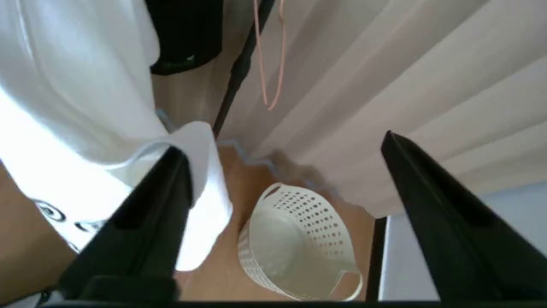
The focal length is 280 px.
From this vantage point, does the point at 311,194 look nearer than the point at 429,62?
No

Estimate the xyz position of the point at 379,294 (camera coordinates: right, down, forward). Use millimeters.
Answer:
(493, 642, 1257)

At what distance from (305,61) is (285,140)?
45.9cm

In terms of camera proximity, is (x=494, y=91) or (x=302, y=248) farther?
(x=302, y=248)

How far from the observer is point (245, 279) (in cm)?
123.0

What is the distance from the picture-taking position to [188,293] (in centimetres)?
110.4

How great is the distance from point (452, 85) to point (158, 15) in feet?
2.44

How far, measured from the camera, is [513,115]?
0.74 m

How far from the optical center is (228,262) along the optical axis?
4.024ft

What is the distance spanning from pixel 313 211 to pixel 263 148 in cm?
37.8

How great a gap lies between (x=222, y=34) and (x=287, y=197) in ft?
2.50

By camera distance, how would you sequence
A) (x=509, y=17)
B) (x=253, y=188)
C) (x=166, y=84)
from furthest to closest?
(x=253, y=188)
(x=166, y=84)
(x=509, y=17)

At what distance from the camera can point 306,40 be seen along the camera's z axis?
2.484 feet

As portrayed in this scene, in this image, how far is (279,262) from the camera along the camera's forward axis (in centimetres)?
128.2

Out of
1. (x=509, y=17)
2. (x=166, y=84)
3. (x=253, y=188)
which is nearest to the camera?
(x=509, y=17)

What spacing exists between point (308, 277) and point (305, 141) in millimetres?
567

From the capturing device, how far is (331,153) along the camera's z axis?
3.890ft

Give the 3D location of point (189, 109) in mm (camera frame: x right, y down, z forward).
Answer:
(-362, -199, 1202)

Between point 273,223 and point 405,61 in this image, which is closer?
point 405,61

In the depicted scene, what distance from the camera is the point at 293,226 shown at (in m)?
1.37

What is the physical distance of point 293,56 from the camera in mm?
821

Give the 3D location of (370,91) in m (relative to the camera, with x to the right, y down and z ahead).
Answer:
(0.294, -0.191, 0.827)

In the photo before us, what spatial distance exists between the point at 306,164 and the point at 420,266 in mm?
633
